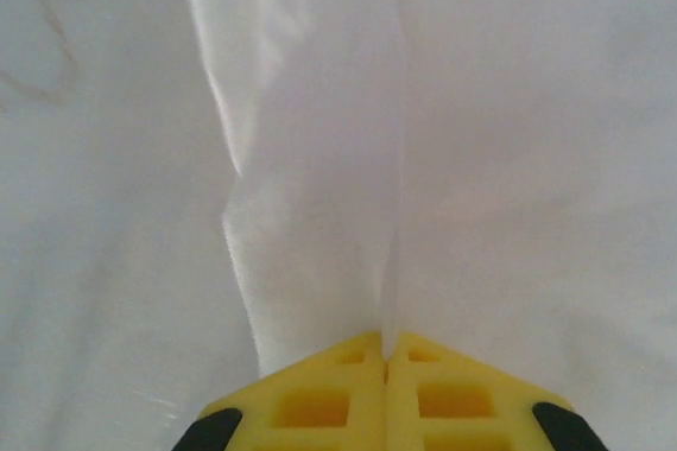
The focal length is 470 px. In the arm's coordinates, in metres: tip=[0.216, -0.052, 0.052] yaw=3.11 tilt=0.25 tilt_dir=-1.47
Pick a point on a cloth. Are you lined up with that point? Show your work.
Cloth: at (315, 196)
Spot straight below the gripper: (391, 293)
Gap right in the picture: about -0.020 m
Gap up in the picture: about 0.025 m
Picture right, in the arm's axes = (cos(yaw), sin(yaw)) = (cos(3.11), sin(3.11)) = (-1.000, 0.032)
Picture up, in the arm's axes = (-sin(yaw), cos(yaw)) = (-0.032, -1.000)
Move = gap right * picture right + gap up * picture up = -0.020 * (-1.000, 0.032) + 0.025 * (-0.032, -1.000) = (0.019, -0.026) m
New position = tip + move = (0.216, -0.052) + (0.019, -0.026) = (0.235, -0.078) m
Distance to move = sqrt(0.019^2 + (-0.026)^2) = 0.032 m
Lined up (within 0.02 m)? 0.032 >= 0.02, so no
